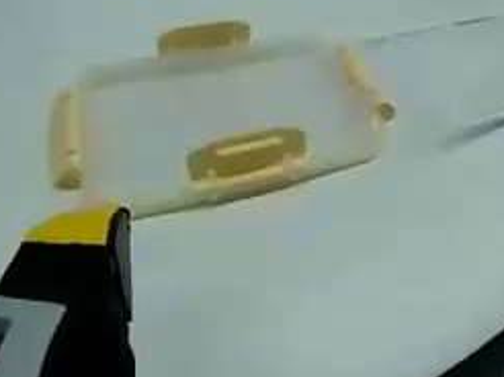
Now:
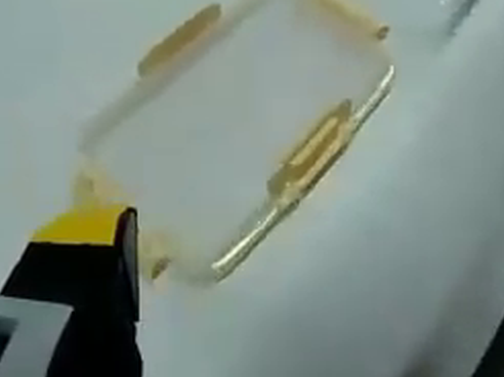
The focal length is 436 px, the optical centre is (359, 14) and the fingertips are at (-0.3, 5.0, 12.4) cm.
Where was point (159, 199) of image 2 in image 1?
[111, 143]
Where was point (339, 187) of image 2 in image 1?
[271, 208]
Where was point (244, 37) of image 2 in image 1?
[264, 69]
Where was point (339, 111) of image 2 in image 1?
[286, 134]
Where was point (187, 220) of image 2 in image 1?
[117, 168]
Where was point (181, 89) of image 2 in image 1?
[187, 82]
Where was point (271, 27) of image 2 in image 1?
[292, 71]
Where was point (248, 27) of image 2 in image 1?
[274, 64]
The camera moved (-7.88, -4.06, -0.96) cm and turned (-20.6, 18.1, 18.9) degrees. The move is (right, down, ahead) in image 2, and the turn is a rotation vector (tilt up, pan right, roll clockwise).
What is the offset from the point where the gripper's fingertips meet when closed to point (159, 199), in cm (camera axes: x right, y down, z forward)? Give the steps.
Match in image 1: (111, 143)
Lens distortion: large, but it mostly cancels out here
Without the rotation = (111, 143) rotated by (20.6, -18.1, -18.9) degrees = (-39, 105)
Parallax in x = -39 - 159 = -198 px
Pixels from centre = -39 - 359 = -398 px
Depth = (focal length * move right - pixels from centre * move ahead) / parallax = (436 * (-7.88) - (-398) * (-0.96)) / (-198) = (-3435.68 - 382.08) / (-198) = -3817.76 / (-198) = 19.3 cm
Right of the camera: about -10.3 cm
Down from the camera: about 9.5 cm
Offset = (right, down, depth) - fingertips = (-10.3, 9.5, 19.3) - (-0.3, 5.0, 12.4) = (-10.0, 4.5, 6.9) cm
Between the fingers? no
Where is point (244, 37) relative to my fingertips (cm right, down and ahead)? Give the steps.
Match in image 1: (264, 69)
Lens distortion: small
Without the rotation = (264, 69) rotated by (20.6, -18.1, -18.9) degrees = (103, -34)
Parallax in x = 103 - 244 = -141 px
Pixels from centre = 103 - 359 = -256 px
Depth = (focal length * move right - pixels from centre * move ahead) / parallax = (436 * (-7.88) - (-256) * (-0.96)) / (-141) = (-3435.68 - 245.76) / (-141) = -3681.44 / (-141) = 26.1 cm
Right of the camera: about -7.1 cm
Down from the camera: about 1.4 cm
Offset = (right, down, depth) - fingertips = (-7.1, 1.4, 26.1) - (-0.3, 5.0, 12.4) = (-6.8, -3.6, 13.7) cm
Between the fingers? no
